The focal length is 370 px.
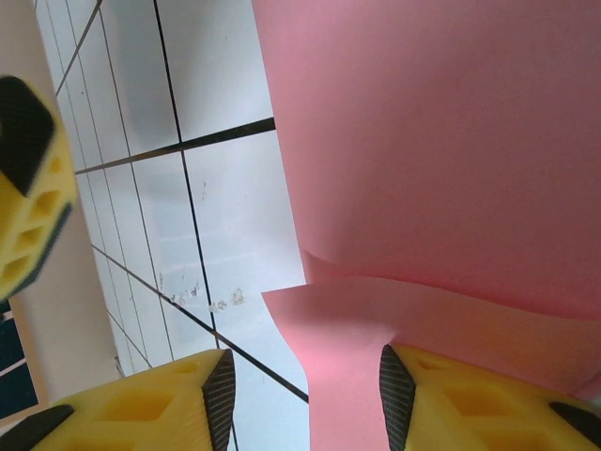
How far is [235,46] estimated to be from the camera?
0.125 metres

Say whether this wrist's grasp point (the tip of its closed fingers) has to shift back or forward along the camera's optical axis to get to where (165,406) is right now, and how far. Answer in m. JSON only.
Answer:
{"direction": "back", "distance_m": 0.028}

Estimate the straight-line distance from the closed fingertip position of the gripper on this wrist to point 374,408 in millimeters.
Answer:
29

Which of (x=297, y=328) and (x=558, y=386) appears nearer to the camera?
(x=558, y=386)

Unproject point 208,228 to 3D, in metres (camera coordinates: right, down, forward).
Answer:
(-0.044, 0.000, 0.177)

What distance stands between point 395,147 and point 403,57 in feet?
0.061

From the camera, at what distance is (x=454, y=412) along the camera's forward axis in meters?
0.061

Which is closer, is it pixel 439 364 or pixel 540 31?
pixel 540 31

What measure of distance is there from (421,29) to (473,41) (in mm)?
12

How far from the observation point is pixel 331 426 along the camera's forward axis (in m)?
0.127

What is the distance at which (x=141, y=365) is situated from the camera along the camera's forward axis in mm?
417

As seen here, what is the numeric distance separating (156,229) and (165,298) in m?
0.054

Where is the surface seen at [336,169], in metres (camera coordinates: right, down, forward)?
(0.010, -0.016, 0.100)

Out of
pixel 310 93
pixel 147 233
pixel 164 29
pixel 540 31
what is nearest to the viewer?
pixel 540 31

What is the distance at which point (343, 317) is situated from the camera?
106 mm

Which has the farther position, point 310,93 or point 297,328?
point 297,328

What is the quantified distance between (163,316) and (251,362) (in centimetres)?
14.0

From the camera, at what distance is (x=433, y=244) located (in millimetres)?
81

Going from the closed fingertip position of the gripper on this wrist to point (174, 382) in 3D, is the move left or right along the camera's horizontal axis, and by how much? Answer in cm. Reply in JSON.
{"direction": "left", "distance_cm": 2.7}

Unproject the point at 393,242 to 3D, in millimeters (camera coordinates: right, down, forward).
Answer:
(23, 3, 90)

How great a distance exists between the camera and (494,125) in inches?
2.58

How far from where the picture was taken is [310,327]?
0.384 ft

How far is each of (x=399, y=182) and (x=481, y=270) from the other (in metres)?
0.026

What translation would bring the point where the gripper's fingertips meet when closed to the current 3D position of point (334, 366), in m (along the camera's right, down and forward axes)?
(0.009, 0.009, 0.023)

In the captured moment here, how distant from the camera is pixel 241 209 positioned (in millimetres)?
147

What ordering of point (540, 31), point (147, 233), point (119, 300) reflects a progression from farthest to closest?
point (119, 300), point (147, 233), point (540, 31)

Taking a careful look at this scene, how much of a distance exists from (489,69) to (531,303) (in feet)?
0.140
